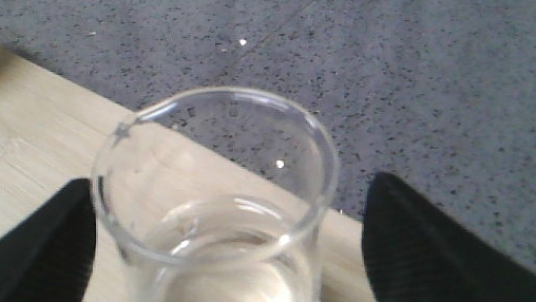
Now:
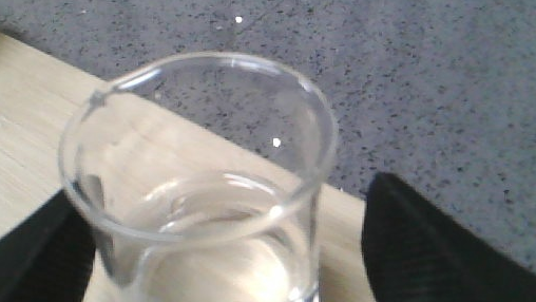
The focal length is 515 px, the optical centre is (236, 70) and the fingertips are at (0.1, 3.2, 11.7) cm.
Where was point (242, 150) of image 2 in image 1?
[248, 173]
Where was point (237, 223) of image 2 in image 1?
[247, 248]
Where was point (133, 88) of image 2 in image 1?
[153, 119]
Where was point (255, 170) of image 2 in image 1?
[262, 194]
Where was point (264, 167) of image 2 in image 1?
[270, 190]
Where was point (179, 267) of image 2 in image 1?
[191, 287]
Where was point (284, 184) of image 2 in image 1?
[290, 209]
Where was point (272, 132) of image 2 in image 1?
[276, 154]
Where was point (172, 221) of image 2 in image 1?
[185, 241]
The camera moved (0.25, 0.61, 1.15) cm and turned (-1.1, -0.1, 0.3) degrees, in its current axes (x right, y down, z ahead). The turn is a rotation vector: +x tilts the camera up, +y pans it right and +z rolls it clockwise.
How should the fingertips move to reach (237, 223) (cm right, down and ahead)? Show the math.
In image 1: (247, 248)
Lens distortion: small, but the shift is too small to rely on once the turn is undone
Estimated depth ≈ 7.6 cm
Right of the camera = (x - centre x) * depth / focal length = (237 - 236) * 7.6 / 515 = 0.0 cm
Down from the camera = (y - centre y) * depth / focal length = (223 - 70) * 7.6 / 515 = 2.3 cm
From the fingertips = (right, down, depth) - fingertips = (0.0, 2.3, 7.6) - (0.1, 3.2, 11.7) = (-0.1, -0.9, -4.1) cm
Between the fingers? no
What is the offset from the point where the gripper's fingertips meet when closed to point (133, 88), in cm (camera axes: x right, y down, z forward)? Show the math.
In image 1: (153, 119)
Lens distortion: small
Without the rotation = (153, 119) rotated by (1.1, 0.1, -0.3) degrees = (154, 109)
Parallax in x = 154 - 133 = 21 px
Pixels from centre = 154 - 236 = -82 px
Depth = (focal length * move right - pixels from centre * move ahead) / parallax = (515 * 0.25 - (-82) * 1.15) / 21 = (128.75 - (-94.3)) / 21 = 223.05 / 21 = 10.6 cm
Right of the camera = (x - centre x) * depth / focal length = (133 - 236) * 10.6 / 515 = -2.1 cm
Down from the camera = (y - centre y) * depth / focal length = (88 - 70) * 10.6 / 515 = 0.4 cm
From the fingertips = (right, down, depth) - fingertips = (-2.1, 0.4, 10.6) - (0.1, 3.2, 11.7) = (-2.2, -2.8, -1.1) cm
Between the fingers? no
